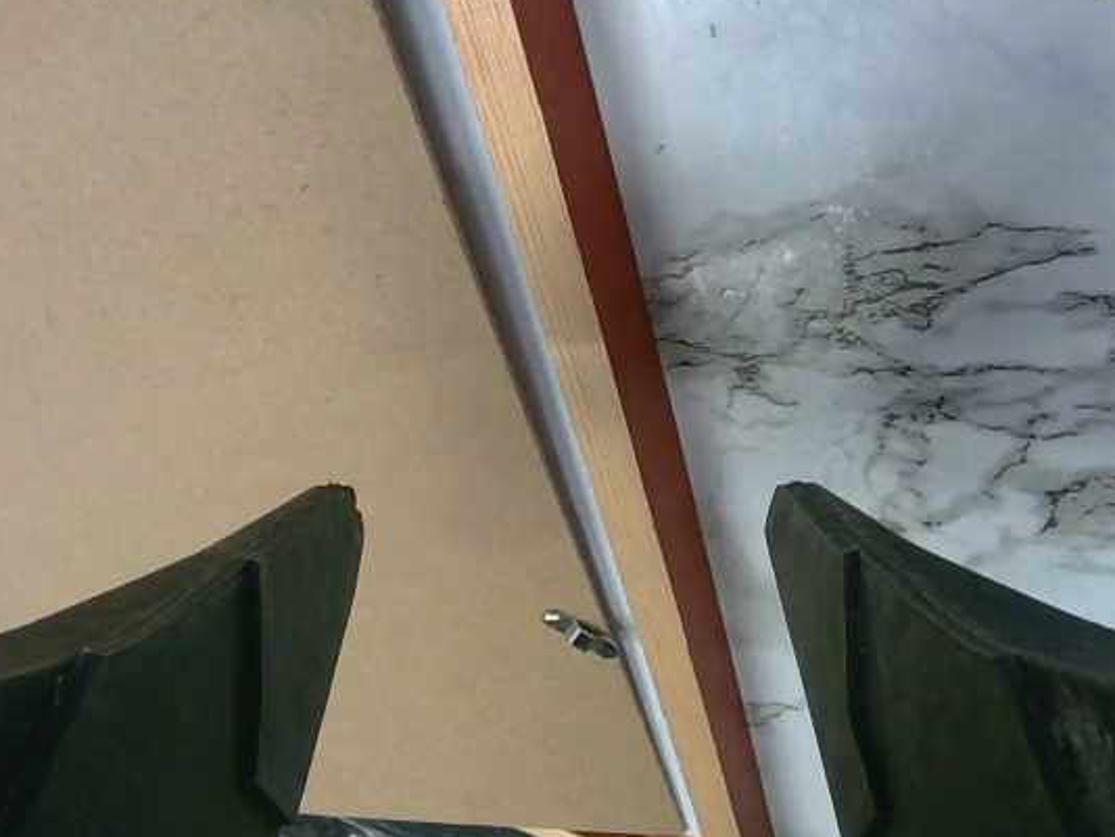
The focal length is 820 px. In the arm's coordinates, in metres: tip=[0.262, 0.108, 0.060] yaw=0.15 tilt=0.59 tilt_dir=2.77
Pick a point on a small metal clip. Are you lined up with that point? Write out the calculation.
Small metal clip: pixel (581, 637)
Where the gripper would land: (650, 407)
Offset right in the image ≈ -0.023 m
Offset up in the image ≈ -0.093 m
Image right, in the arm's axes = (cos(yaw), sin(yaw)) = (cos(0.15), sin(0.15)) = (0.989, 0.149)
Image up, in the arm's axes = (-sin(yaw), cos(yaw)) = (-0.149, 0.989)
Move = offset right * image right + offset up * image up = -0.023 * (0.989, 0.149) + (-0.093) * (-0.149, 0.989) = (-0.009, -0.095) m
Target = tip + move = (0.262, 0.108) + (-0.009, -0.095) = (0.253, 0.013) m
Distance to move = sqrt((-0.009)^2 + (-0.095)^2) = 0.095 m
Lined up (within 0.02 m)? 0.095 >= 0.02, so no
